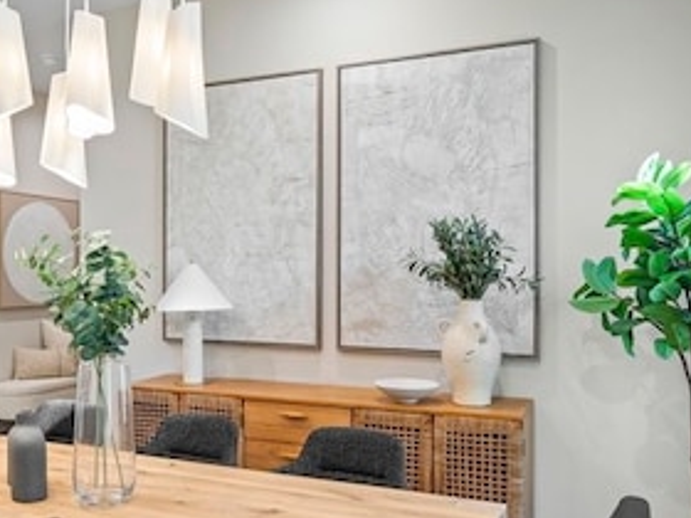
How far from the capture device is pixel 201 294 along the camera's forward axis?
370 cm

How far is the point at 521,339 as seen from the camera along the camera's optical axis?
11.3 ft

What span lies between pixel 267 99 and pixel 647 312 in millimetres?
2147

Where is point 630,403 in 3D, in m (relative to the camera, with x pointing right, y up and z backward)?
(1.18, -0.61, -3.35)

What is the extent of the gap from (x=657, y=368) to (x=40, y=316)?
4.84m

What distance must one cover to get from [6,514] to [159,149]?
278 cm

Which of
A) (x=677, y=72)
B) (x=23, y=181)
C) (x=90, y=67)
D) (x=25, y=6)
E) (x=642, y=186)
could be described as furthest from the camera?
(x=23, y=181)

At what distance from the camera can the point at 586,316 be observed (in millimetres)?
3426

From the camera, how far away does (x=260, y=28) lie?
4.03m

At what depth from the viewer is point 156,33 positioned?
5.91 feet

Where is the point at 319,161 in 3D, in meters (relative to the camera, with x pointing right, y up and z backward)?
(-0.14, 0.48, -3.83)

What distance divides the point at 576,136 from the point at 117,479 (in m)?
2.52

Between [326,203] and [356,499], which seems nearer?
[356,499]

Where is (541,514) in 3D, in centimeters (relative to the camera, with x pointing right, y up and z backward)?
(85, -114, -346)

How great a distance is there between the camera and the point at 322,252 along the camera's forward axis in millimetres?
3807

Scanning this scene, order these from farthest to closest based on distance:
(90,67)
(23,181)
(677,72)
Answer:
(23,181)
(677,72)
(90,67)

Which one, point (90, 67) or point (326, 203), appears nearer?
point (90, 67)

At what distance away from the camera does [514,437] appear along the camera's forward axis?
3068 millimetres

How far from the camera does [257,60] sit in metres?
4.02

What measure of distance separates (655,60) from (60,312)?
273 centimetres

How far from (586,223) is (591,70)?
657 mm

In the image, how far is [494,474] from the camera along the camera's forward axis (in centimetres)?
310
